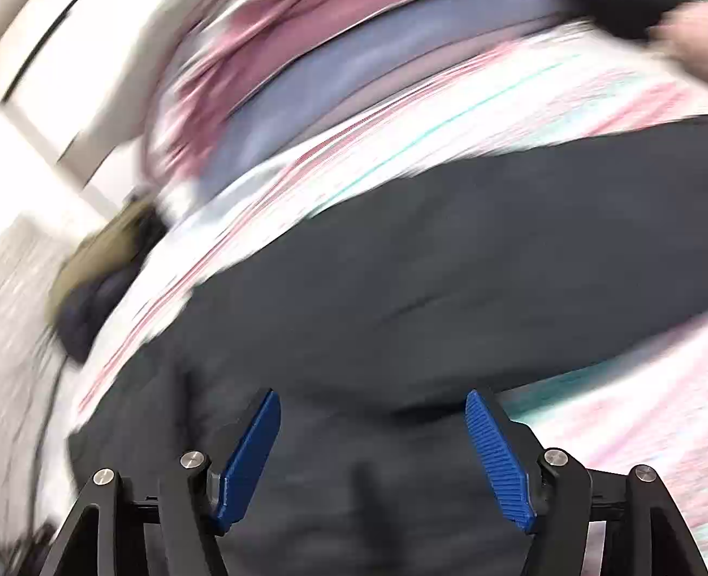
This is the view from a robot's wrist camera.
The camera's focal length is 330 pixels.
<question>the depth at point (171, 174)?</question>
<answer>519 mm.</answer>
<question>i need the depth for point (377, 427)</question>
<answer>167 mm.</answer>
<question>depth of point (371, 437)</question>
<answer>165 mm.</answer>
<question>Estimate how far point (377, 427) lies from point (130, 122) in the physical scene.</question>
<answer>683 mm.</answer>
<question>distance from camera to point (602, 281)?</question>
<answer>133 mm.</answer>
